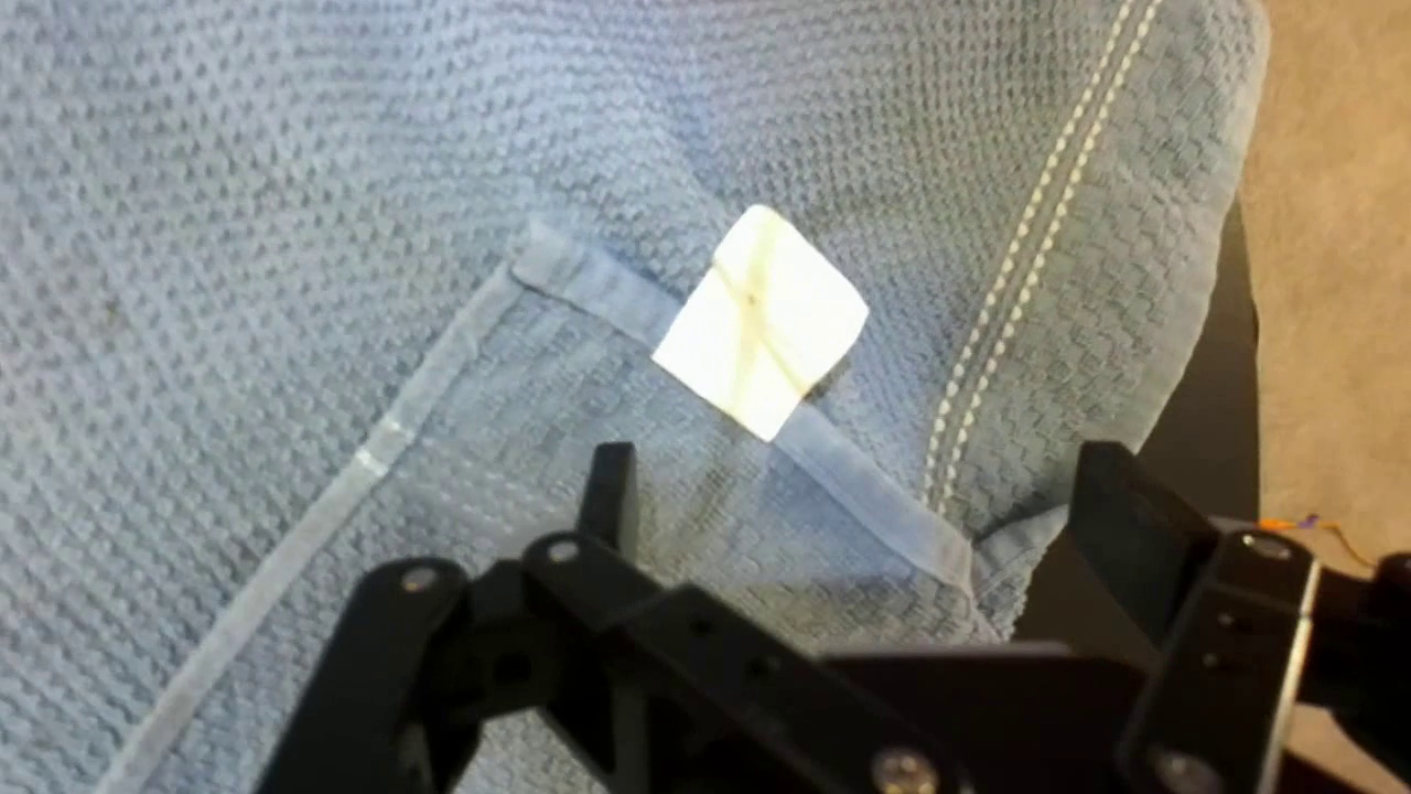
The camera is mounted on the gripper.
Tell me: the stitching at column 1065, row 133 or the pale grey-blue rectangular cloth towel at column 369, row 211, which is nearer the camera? It's the pale grey-blue rectangular cloth towel.
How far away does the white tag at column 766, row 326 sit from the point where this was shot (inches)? The white tag at column 766, row 326 sits about 7.1 in away.
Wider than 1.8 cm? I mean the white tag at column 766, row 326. Yes
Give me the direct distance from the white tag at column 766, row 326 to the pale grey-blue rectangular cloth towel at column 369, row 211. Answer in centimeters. approx 8.8 cm
